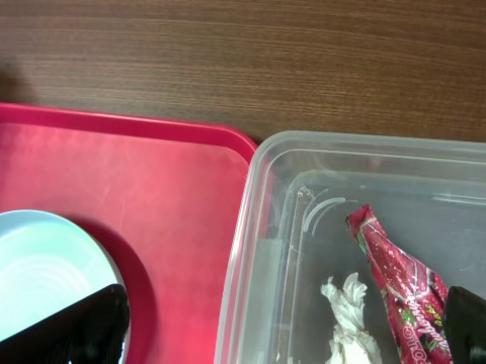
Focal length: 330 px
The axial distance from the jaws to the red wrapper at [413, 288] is 9.3 cm.
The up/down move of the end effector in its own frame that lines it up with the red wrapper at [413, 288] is 8.1 cm down.
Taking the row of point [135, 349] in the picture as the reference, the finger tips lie above it.
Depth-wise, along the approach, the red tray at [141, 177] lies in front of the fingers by 17.6 cm.
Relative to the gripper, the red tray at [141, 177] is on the left.
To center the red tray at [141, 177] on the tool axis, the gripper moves 12.1 cm to the left and 3.9 cm down.
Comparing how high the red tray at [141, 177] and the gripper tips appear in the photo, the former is higher.
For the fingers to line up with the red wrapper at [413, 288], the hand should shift 8.3 cm to the right.
